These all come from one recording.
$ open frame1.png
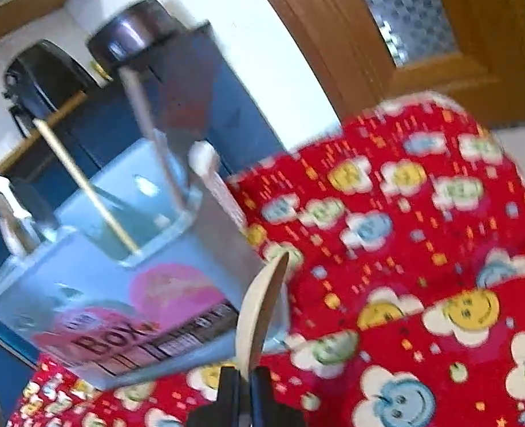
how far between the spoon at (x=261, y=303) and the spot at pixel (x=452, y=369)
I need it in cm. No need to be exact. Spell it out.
Nine centimetres.

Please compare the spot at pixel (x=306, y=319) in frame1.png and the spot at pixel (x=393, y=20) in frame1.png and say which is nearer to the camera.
The spot at pixel (x=306, y=319) in frame1.png.

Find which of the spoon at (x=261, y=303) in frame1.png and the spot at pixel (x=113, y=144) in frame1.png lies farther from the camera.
The spot at pixel (x=113, y=144) in frame1.png.

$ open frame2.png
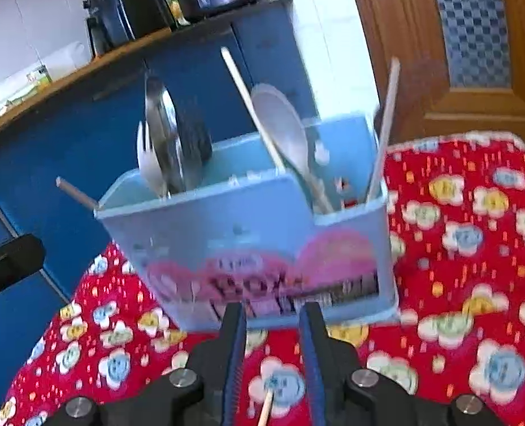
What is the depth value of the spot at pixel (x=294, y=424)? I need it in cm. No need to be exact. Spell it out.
Nineteen centimetres.

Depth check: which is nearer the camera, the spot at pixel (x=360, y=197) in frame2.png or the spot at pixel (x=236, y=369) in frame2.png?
The spot at pixel (x=236, y=369) in frame2.png.

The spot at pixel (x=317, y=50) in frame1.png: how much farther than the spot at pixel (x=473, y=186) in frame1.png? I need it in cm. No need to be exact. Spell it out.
Ninety-seven centimetres.

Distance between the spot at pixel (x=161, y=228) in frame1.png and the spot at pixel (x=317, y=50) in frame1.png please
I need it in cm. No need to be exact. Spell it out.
One hundred seventeen centimetres.

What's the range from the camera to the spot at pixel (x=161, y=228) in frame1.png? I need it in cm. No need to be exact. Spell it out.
Twenty-four centimetres.

